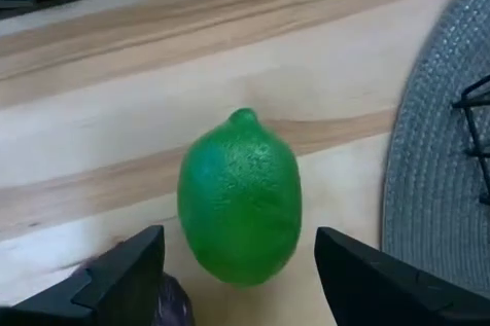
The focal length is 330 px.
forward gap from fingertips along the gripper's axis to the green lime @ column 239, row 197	0.013 meters.
